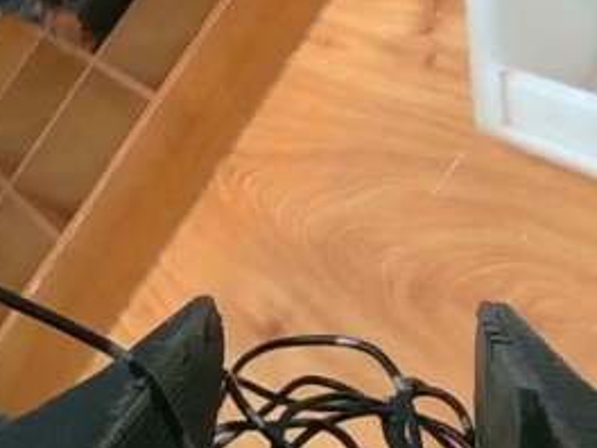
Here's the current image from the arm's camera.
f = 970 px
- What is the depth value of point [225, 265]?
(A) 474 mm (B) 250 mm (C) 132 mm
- (A) 474 mm
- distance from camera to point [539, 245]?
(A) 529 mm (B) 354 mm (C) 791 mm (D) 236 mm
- (B) 354 mm
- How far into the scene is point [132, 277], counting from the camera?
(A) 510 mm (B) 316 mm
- (A) 510 mm
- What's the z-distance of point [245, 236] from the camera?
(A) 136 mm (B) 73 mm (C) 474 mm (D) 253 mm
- (C) 474 mm
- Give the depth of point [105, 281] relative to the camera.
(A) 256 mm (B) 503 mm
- (B) 503 mm
